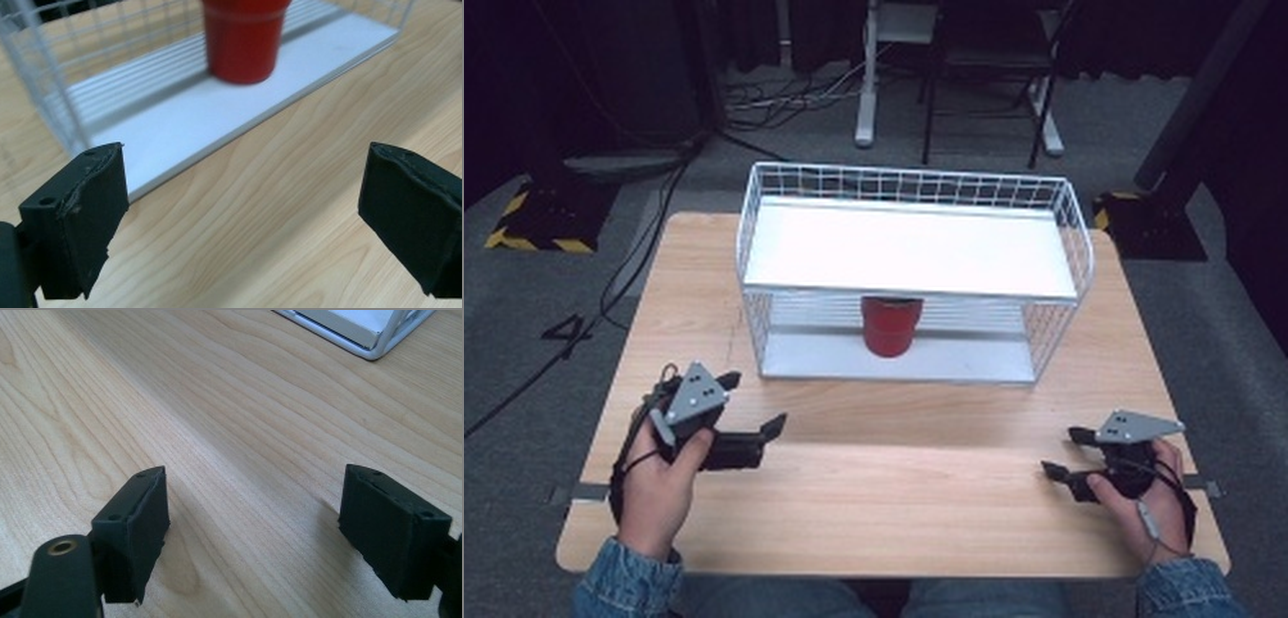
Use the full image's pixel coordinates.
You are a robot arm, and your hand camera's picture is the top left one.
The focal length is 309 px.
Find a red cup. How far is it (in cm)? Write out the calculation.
Location: (244, 39)
Edges: (206, 41), (279, 41)
Size in pixels = 279 − 206 = 73 px
True size ≈ 6.9 cm
Depth = focal length × true size / size in pixels = 309 × 6.9 / 73 = 29.2 cm
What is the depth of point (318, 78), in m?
0.318
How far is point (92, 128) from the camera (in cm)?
27.3
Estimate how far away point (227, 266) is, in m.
0.204
